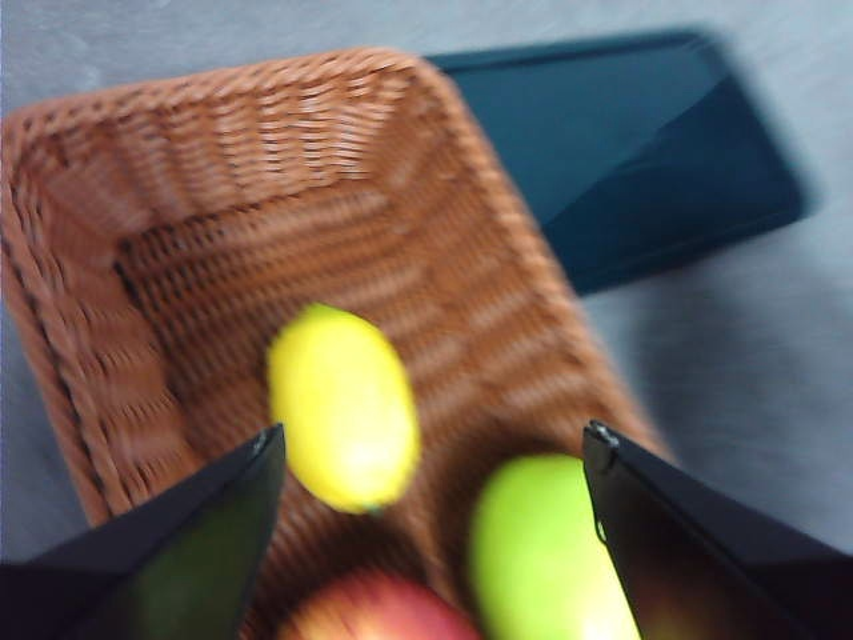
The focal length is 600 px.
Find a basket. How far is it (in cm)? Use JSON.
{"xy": [440, 254], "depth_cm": 30.1}
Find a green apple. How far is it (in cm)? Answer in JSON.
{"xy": [539, 554], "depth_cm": 20.9}
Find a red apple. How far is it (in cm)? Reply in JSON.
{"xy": [375, 611], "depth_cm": 19.0}
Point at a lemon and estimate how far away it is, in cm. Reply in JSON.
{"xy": [344, 407], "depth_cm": 22.1}
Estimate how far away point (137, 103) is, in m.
0.238
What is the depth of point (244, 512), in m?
0.106
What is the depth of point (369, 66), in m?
0.276
